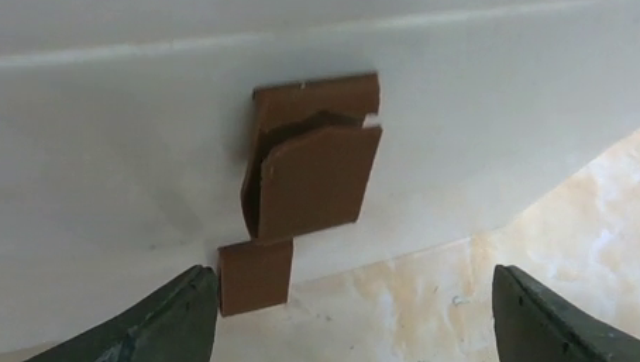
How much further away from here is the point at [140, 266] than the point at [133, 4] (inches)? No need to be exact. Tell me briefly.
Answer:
3 inches behind.
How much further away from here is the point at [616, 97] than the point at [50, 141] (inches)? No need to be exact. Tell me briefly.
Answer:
2 inches behind.
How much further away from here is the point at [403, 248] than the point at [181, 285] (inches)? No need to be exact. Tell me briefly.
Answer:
4 inches behind.
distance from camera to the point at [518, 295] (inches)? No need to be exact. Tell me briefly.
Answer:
Depth: 5 inches.
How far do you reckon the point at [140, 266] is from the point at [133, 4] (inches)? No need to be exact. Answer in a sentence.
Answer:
I'd say 4 inches.
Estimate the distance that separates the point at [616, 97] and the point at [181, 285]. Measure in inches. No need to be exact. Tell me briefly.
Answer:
Around 4 inches.
